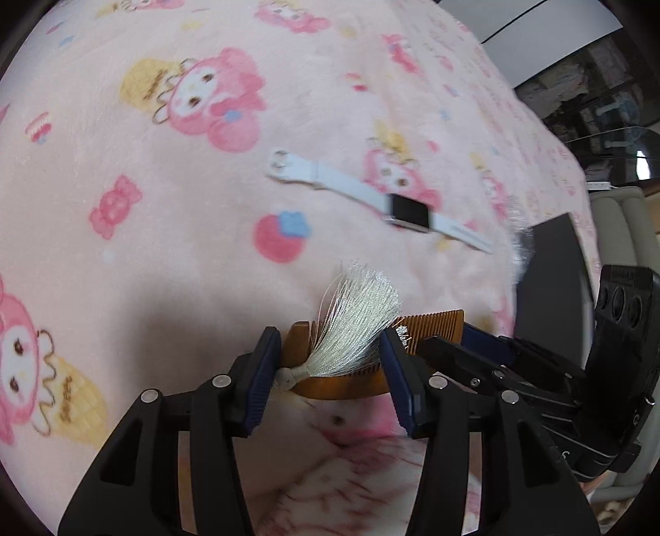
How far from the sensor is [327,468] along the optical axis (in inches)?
4.45

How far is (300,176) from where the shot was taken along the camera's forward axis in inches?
5.61

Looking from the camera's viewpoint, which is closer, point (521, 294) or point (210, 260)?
point (210, 260)

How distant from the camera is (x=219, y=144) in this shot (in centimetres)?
11.8

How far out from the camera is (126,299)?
0.291 feet

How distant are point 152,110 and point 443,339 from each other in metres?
0.210

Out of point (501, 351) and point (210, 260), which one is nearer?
point (210, 260)

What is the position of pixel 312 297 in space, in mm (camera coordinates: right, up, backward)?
(-8, -15, -133)

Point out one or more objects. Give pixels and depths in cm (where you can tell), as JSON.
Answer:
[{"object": "dark box", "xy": [553, 280]}, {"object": "pink cartoon-print blanket", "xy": [165, 231], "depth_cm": 10.3}]

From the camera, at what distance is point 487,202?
0.259 meters

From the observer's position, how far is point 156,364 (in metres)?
0.091

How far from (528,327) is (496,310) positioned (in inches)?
2.93

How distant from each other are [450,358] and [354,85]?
0.223 metres

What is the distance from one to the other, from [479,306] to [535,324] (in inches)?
4.51

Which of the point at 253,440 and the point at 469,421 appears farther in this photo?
the point at 253,440

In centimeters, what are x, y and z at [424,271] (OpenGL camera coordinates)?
(7.3, -0.1, -18.1)

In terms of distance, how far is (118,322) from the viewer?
8.5 cm

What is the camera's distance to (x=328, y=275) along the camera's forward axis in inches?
5.51
